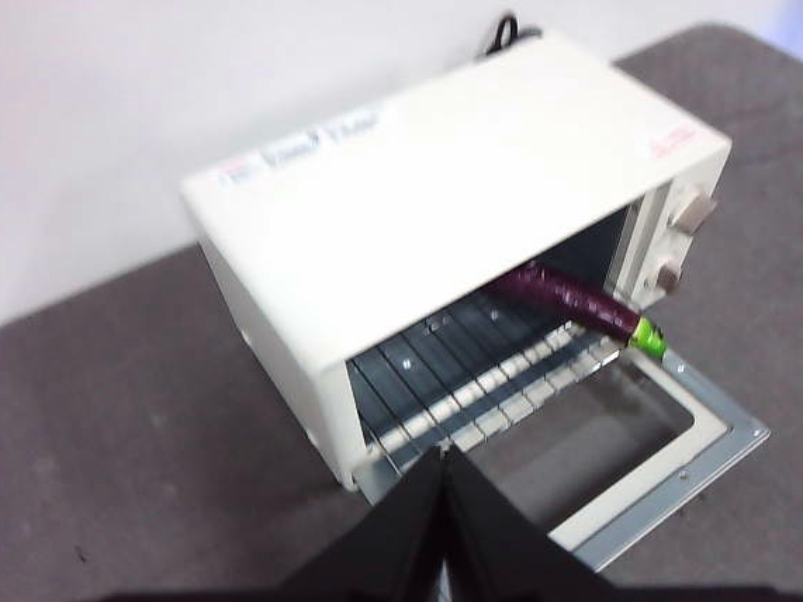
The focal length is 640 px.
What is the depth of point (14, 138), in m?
0.548
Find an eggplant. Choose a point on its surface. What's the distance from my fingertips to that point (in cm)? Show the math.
Where the fingertips would meet: at (447, 491), depth ≈ 12.3 cm
Eggplant: at (533, 284), depth ≈ 52.3 cm
Forward = object depth − fingertip depth = 52.3 − 12.3 = 40.0 cm
Right of the fingertips ≈ 7.4 cm
Down from the fingertips ≈ -7.4 cm
Distance = √(forward² + right² + down²) = √(40.0² + 7.4² + (-7.4)²) = 41.3 cm
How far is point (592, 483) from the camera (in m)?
0.535
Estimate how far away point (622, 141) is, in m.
0.480
